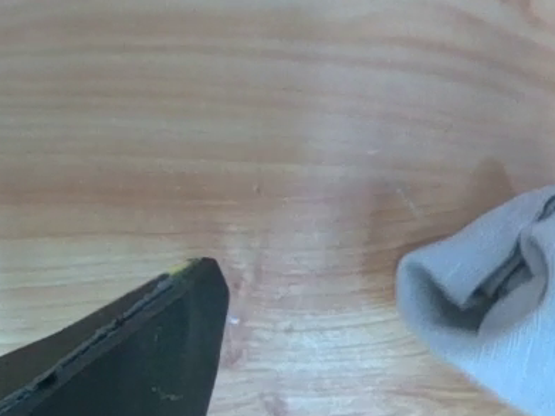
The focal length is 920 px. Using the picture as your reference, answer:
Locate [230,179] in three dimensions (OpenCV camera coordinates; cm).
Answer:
(-1.0, -0.7, 23.3)

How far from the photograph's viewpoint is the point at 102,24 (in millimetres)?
221

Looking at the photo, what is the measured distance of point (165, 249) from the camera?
0.232 meters

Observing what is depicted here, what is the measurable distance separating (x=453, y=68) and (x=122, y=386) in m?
0.154

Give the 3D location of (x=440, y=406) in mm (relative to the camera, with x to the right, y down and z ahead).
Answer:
(46, 55, 256)

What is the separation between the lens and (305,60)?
0.233m

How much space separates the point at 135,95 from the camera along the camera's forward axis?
22.5 centimetres

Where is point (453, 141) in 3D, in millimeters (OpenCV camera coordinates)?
(48, -18, 246)

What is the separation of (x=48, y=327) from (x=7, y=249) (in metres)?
0.020

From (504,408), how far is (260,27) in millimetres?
127

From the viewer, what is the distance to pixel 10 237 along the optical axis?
8.79 inches

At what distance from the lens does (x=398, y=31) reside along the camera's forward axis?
0.238 m

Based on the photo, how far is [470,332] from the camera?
0.752ft

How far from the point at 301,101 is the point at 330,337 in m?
0.062

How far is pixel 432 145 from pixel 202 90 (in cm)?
6.2

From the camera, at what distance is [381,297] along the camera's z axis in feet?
0.810

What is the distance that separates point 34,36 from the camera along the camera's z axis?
8.58 inches

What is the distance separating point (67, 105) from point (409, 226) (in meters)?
0.089
